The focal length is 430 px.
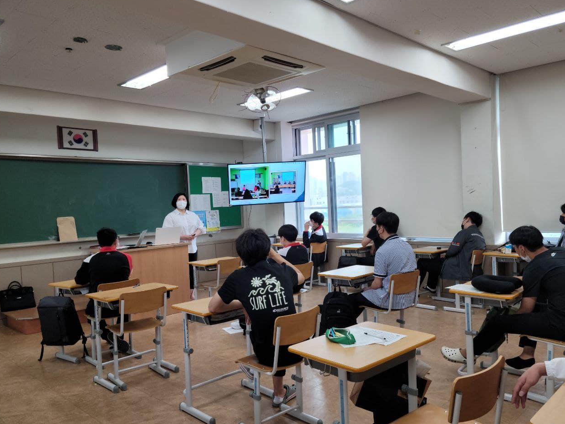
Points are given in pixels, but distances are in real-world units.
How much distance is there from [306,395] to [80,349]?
2.65 metres

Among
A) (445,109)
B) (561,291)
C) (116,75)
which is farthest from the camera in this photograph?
(445,109)

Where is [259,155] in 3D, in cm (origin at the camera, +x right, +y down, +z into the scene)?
(-47, -115, 878)

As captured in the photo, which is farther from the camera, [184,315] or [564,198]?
[564,198]

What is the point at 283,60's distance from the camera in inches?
148

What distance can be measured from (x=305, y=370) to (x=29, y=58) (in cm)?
411

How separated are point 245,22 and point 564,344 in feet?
9.83

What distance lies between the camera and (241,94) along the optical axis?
6.19 metres

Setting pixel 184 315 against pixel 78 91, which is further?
pixel 78 91

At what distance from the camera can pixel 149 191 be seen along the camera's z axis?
740 cm

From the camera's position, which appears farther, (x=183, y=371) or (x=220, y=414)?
(x=183, y=371)

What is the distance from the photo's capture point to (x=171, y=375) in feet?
12.0

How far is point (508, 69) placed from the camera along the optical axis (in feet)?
18.1

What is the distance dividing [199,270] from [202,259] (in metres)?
0.33

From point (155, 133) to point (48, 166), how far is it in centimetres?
190

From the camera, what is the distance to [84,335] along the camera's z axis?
4.55m

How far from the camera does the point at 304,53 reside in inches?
145

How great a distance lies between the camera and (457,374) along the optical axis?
133 inches

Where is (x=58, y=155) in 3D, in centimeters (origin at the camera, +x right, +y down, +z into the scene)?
(-325, -82, 627)

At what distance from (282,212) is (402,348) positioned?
687cm

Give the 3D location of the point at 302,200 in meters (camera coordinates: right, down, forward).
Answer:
(0.37, -0.20, 7.66)

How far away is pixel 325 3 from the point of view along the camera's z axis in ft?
11.4

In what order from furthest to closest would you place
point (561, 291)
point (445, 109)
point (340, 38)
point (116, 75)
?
point (445, 109) → point (116, 75) → point (340, 38) → point (561, 291)
